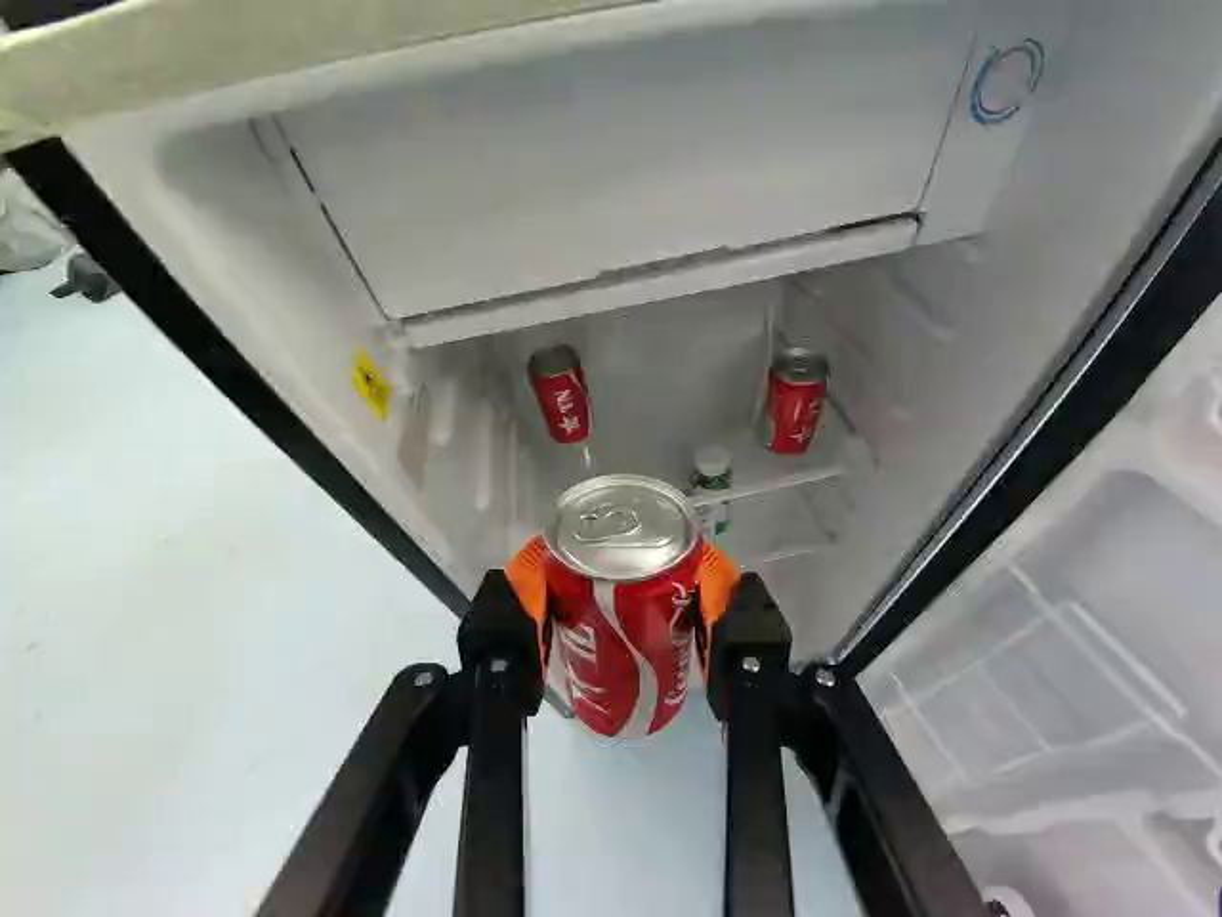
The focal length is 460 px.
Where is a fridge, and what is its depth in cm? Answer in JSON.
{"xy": [948, 195], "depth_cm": 27.7}
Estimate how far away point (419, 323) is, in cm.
27.8
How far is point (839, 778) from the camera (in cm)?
10.8
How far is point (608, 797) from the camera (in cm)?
67.0
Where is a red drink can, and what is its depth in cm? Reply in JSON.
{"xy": [621, 564], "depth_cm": 16.7}
